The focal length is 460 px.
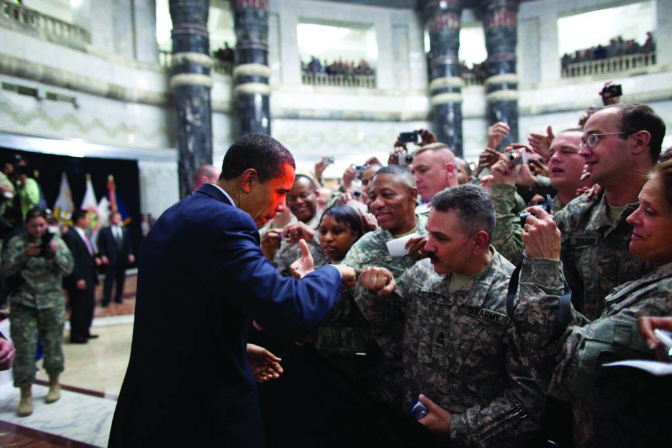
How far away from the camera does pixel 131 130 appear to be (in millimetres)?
10625

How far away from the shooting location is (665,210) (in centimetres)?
138

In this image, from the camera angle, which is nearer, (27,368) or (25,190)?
(27,368)

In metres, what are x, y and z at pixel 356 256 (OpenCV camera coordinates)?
(0.11, 0.18, 2.56)

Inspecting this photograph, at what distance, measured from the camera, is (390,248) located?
241cm

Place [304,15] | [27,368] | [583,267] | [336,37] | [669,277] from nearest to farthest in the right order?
[669,277] → [583,267] → [27,368] → [304,15] → [336,37]

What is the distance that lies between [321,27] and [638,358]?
19768mm

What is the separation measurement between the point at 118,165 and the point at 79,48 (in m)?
2.61

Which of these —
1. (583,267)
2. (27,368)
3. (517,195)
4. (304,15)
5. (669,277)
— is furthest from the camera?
(304,15)

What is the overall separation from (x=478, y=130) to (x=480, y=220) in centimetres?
1295

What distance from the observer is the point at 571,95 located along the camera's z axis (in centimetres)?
1335

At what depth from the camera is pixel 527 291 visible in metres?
1.55

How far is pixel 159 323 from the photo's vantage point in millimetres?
1537

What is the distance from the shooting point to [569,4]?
44.6ft

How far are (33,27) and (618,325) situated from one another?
10.2 metres

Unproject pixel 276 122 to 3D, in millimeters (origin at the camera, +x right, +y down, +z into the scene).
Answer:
(-1625, -2784, 12523)

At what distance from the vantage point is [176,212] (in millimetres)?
1624

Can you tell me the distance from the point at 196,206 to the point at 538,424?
1.46 m

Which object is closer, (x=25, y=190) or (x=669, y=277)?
(x=669, y=277)

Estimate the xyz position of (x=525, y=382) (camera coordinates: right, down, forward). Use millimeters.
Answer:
(681, 569, 1646)

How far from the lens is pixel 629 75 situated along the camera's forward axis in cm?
1286

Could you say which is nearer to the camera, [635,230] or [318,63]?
[635,230]

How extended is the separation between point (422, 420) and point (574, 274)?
106cm
